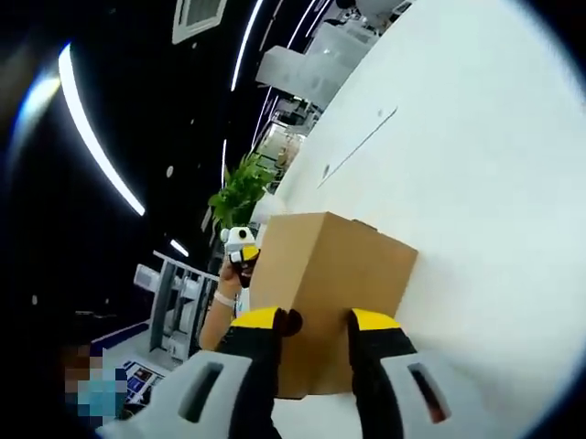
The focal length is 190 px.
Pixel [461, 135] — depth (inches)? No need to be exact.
Roughly 6in.
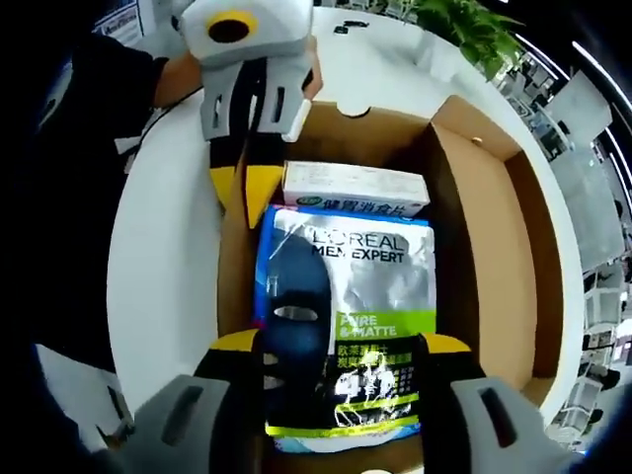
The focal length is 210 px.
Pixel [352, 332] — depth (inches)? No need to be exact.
Roughly 5in.
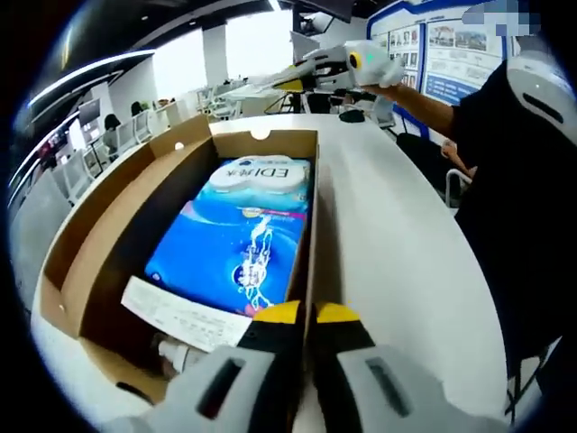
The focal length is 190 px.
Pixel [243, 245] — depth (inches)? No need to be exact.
Roughly 5in.
